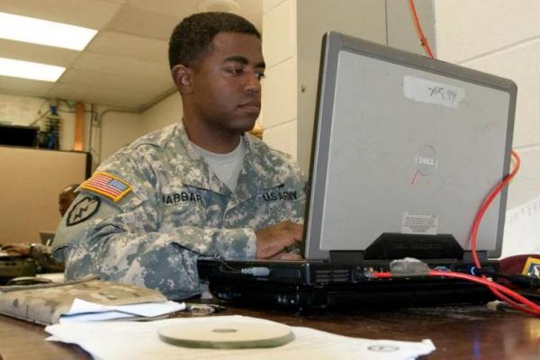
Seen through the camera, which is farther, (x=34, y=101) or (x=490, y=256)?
(x=34, y=101)

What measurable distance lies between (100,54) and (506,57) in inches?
144

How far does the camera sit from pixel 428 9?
1.67 meters

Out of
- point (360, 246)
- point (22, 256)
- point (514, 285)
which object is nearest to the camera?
point (360, 246)

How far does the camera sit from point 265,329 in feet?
1.58

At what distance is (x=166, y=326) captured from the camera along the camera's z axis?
0.52 m

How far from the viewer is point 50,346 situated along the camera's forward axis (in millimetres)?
492

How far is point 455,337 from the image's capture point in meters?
0.55

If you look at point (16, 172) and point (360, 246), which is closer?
point (360, 246)

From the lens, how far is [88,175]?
18.8ft

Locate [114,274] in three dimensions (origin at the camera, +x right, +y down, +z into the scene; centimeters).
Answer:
(-28, 17, 100)

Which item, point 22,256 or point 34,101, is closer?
point 22,256

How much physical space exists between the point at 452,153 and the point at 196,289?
1.68ft

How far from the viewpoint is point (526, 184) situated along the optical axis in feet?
4.15

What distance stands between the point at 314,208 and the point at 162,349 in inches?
11.3

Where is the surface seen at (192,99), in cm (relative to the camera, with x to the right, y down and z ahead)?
(-22, -23, 155)

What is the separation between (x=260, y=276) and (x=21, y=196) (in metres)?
5.14

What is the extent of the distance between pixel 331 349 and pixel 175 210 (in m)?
0.87

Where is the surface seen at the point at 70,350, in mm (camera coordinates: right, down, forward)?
(-172, 147, 476)

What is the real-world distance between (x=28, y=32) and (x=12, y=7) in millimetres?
453

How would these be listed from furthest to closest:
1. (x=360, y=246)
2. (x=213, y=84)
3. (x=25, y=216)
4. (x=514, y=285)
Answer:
(x=25, y=216) > (x=213, y=84) > (x=514, y=285) > (x=360, y=246)

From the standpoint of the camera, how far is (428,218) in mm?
771

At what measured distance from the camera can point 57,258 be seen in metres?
1.16
